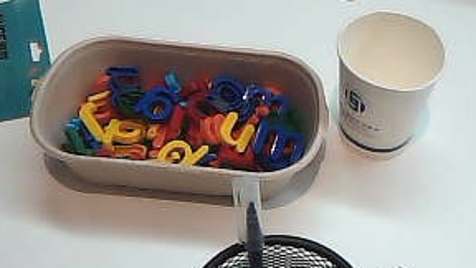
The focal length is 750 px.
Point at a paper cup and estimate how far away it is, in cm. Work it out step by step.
Pixel: (390, 53)
Opposite edges: (390, 14), (390, 151)
Size in pixels = 151 - 14 = 137 px
Actual size ≈ 9.5 cm
Depth = focal length × actual size / size in pixels = 750 × 9.5 / 137 = 52.0 cm
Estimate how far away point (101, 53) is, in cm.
53.1
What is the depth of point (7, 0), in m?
0.620
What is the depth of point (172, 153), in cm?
49.8
